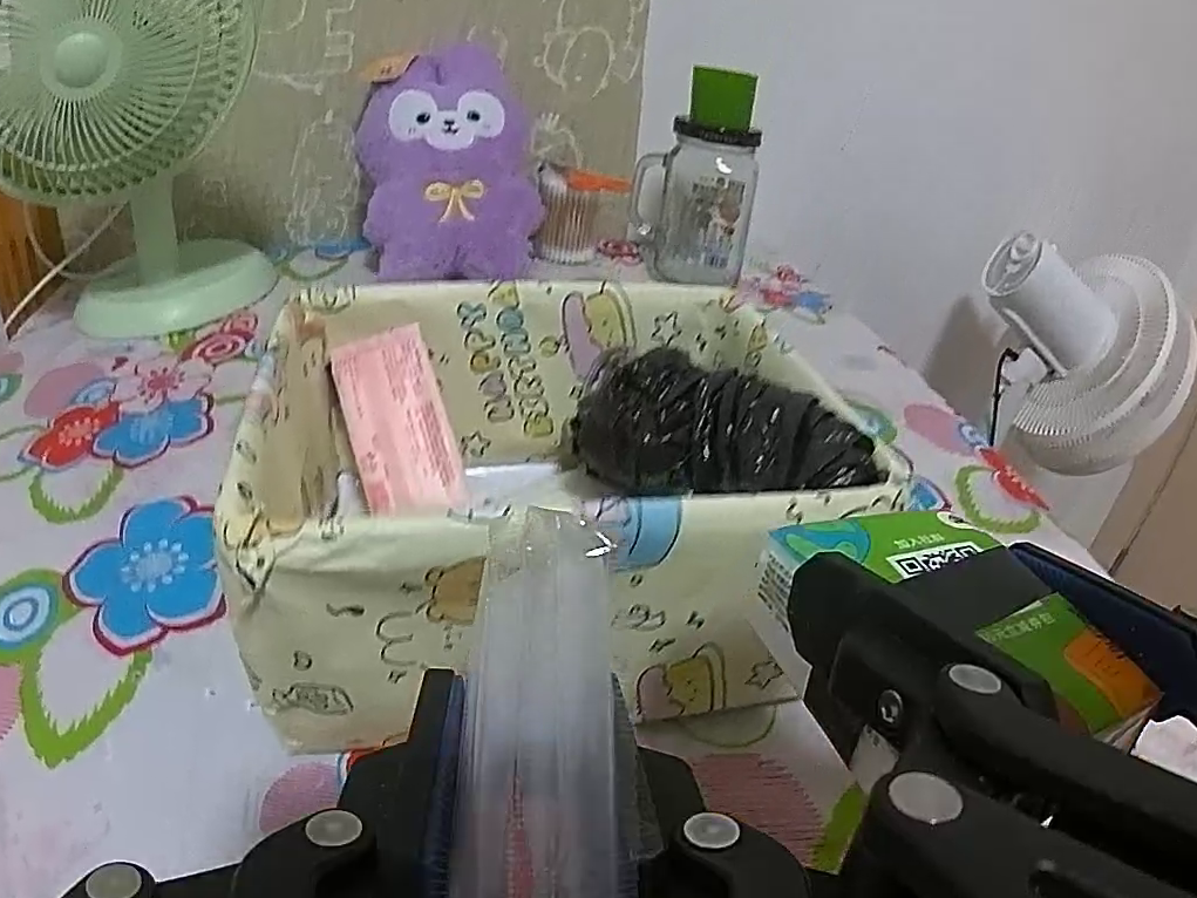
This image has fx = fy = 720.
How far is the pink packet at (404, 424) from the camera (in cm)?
29.2
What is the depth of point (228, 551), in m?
0.159
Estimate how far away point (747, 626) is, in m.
0.210
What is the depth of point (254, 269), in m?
0.532
